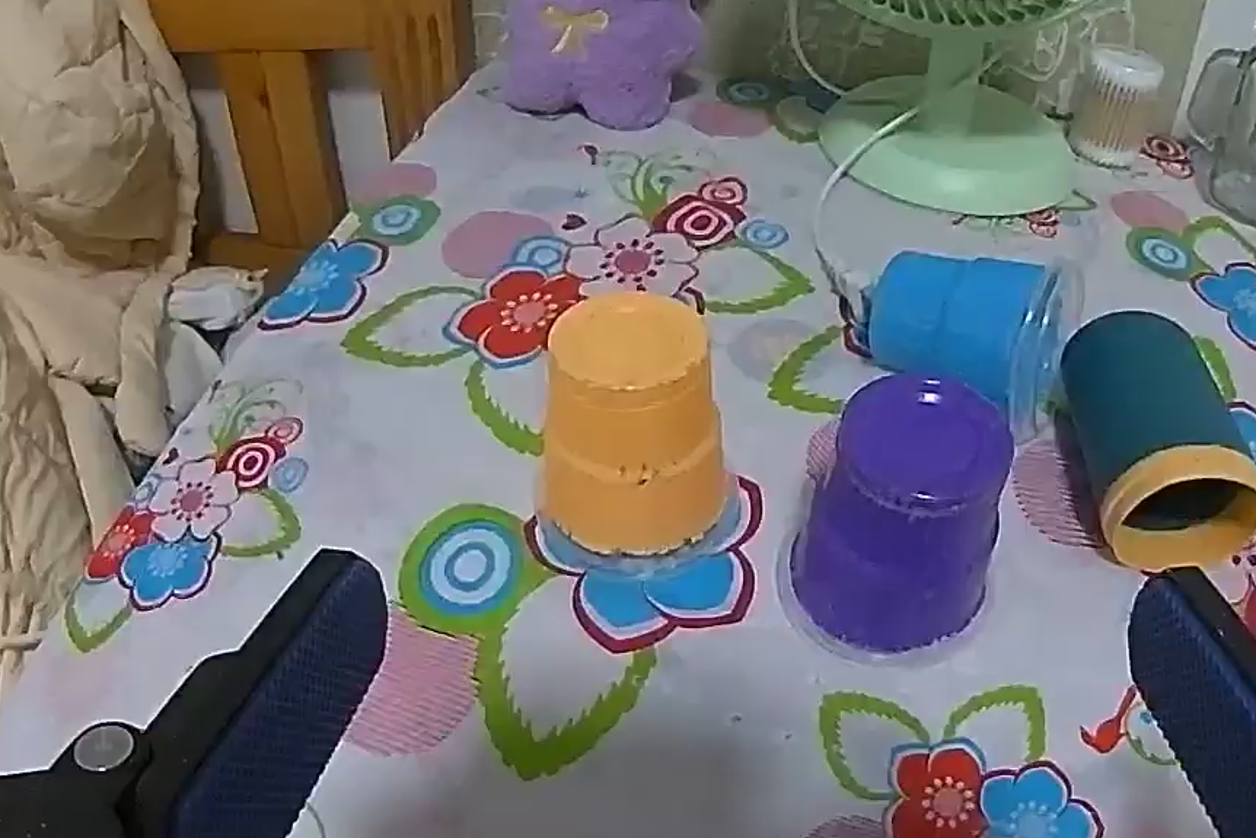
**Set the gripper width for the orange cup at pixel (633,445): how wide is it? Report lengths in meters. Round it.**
0.06

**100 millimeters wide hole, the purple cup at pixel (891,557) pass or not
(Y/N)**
Y

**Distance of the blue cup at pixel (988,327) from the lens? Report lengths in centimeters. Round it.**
35

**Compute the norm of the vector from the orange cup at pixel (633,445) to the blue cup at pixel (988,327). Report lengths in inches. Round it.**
6

